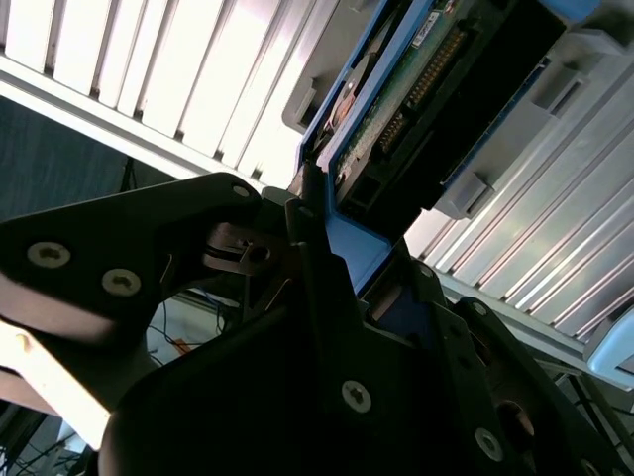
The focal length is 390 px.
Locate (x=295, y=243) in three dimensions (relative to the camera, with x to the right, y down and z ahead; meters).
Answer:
(-0.005, 0.002, 0.099)

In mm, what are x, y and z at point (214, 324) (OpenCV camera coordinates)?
(-359, 315, 1386)

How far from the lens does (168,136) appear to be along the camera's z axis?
0.367m

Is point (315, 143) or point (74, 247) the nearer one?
point (74, 247)

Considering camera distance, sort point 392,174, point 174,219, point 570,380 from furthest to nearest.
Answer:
1. point 570,380
2. point 392,174
3. point 174,219

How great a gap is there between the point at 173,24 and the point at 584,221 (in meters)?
0.433

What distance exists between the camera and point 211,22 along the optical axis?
1.036 ft

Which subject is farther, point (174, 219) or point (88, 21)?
point (88, 21)

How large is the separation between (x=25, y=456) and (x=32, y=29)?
2337mm

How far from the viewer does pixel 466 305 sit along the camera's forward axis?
0.121m

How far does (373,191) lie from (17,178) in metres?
1.547

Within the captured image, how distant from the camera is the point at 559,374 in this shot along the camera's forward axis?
1.497 metres

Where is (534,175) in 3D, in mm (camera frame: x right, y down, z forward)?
(211, -59, 376)

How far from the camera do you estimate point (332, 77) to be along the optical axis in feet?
1.080

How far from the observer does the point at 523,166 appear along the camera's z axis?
37.2 cm

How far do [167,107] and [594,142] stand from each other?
1.287 feet

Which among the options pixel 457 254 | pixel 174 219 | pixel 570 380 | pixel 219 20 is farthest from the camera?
pixel 570 380

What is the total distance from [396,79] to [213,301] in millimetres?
1233

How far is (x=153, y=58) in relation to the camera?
1.085 ft

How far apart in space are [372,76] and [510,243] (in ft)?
1.081

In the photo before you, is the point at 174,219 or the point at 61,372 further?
the point at 174,219

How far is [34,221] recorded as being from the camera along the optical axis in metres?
0.071

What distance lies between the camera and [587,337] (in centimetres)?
48.4
